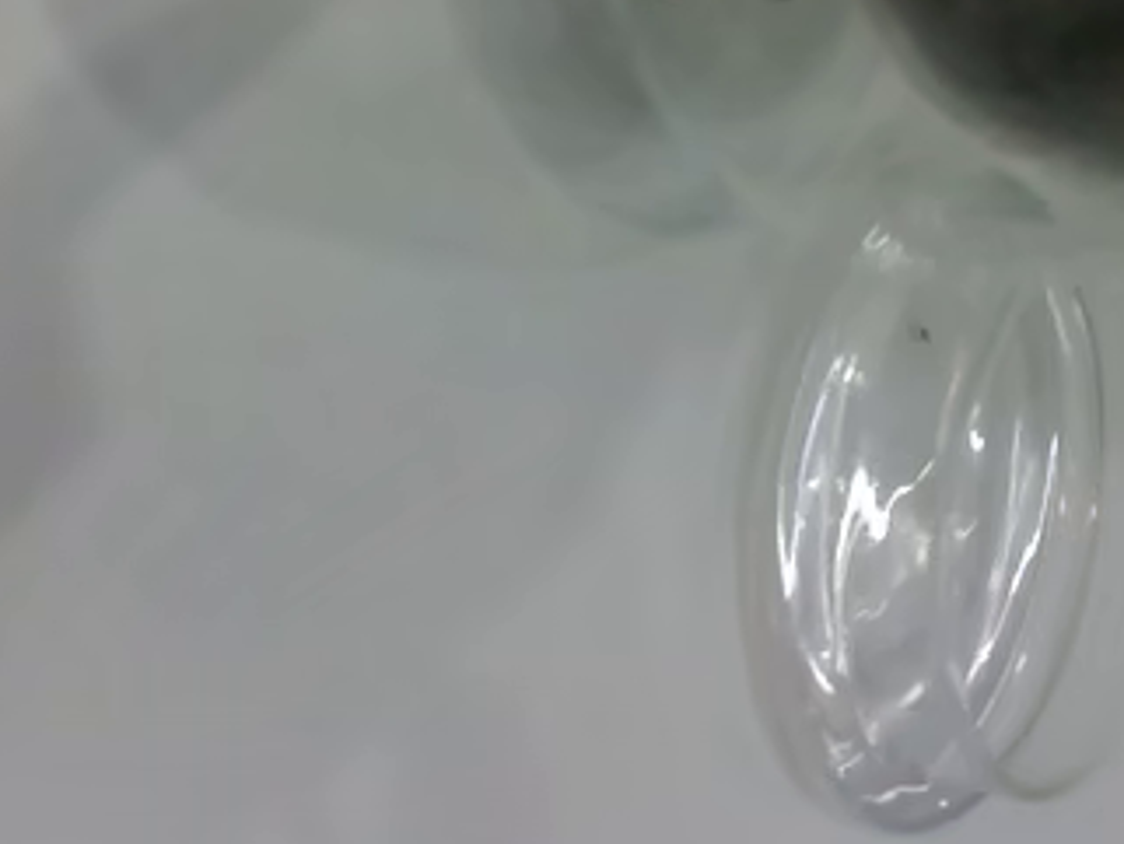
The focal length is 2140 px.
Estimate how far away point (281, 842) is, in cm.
21.4
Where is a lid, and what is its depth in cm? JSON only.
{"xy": [957, 499], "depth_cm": 32.7}
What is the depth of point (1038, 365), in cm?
34.7
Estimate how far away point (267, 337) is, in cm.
20.8
